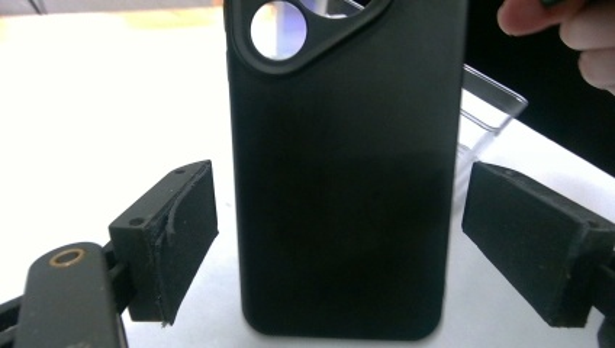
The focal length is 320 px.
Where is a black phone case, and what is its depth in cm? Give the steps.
Position in the image: (344, 112)
Endpoints: (235, 169), (453, 169)
Size in the image = 453 - 235 = 218 px
Physical size ≈ 6.9 cm
Depth = focal length * physical size / size in the image = 320 * 6.9 / 218 = 10.1 cm
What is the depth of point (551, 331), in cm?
21.1
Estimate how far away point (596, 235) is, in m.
0.062
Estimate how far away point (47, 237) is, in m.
0.173
